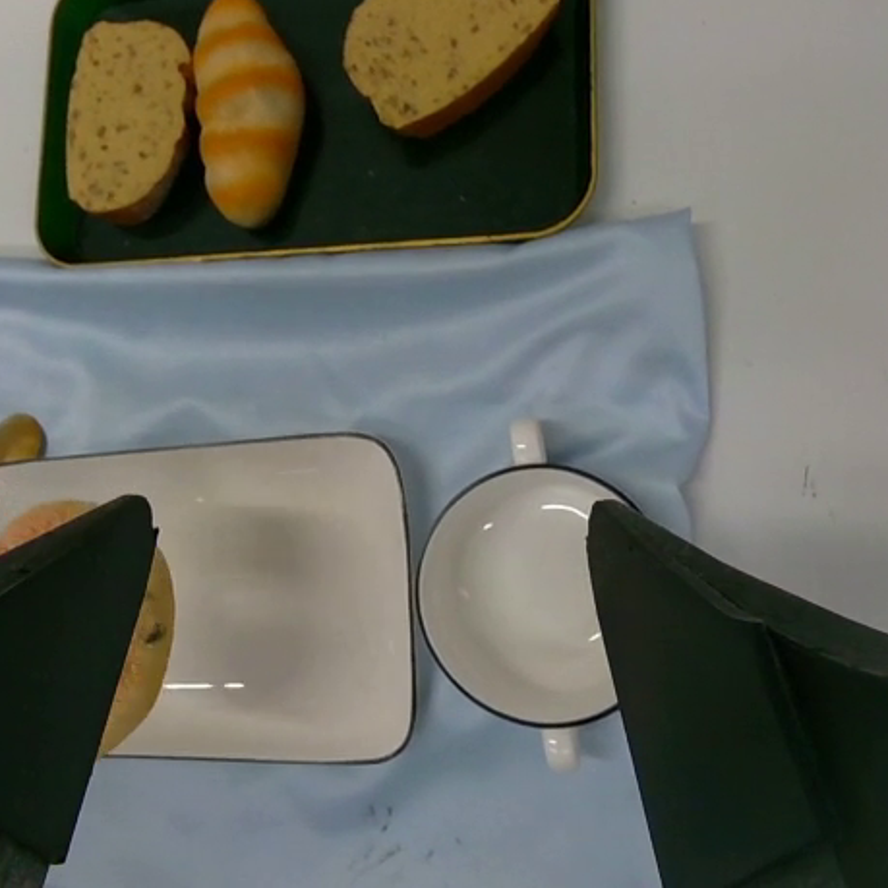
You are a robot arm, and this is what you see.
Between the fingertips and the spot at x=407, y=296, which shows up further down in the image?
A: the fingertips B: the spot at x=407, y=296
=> A: the fingertips
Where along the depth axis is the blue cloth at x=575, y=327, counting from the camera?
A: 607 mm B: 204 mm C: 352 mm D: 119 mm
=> C: 352 mm
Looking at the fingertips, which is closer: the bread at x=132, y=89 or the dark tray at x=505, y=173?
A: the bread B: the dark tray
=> B: the dark tray
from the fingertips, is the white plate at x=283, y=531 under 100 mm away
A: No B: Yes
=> A: No
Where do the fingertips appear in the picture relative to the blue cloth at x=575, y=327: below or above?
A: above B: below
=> B: below
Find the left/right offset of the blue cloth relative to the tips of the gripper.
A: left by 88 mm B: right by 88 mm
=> B: right by 88 mm
